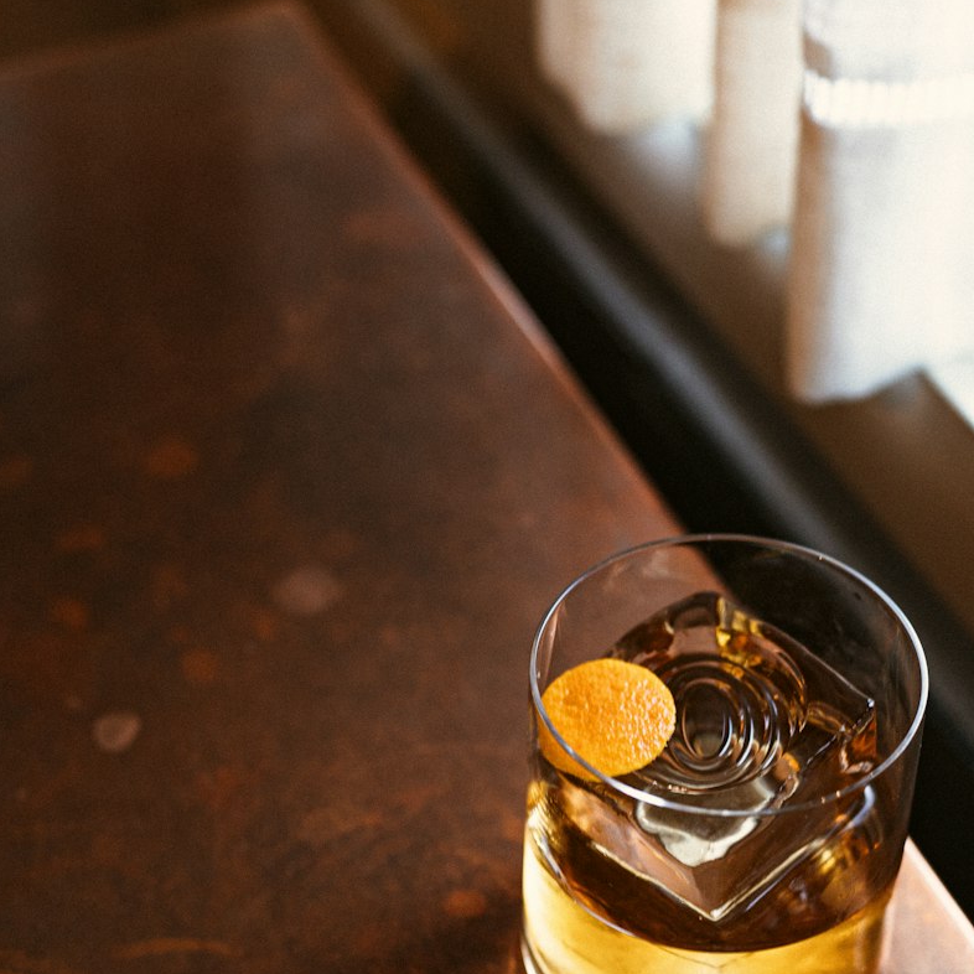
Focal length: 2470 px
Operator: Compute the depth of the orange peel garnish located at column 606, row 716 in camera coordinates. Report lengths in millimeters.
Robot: The distance between the lens and the orange peel garnish located at column 606, row 716 is 533 mm.
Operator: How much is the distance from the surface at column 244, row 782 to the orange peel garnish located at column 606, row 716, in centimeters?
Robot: Measured in 3D, the distance from the surface at column 244, row 782 to the orange peel garnish located at column 606, row 716 is 11.9 cm.
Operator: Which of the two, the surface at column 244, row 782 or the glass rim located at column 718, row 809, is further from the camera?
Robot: From the camera's viewpoint, the farther of the surface at column 244, row 782 and the glass rim located at column 718, row 809 is the surface at column 244, row 782.
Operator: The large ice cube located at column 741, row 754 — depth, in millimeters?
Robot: The range from the camera to the large ice cube located at column 741, row 754 is 545 mm.
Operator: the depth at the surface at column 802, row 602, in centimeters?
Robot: Seen from the camera, the surface at column 802, row 602 lies at a depth of 55.7 cm.
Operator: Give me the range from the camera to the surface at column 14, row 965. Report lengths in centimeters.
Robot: Seen from the camera, the surface at column 14, row 965 lies at a depth of 57.3 cm.
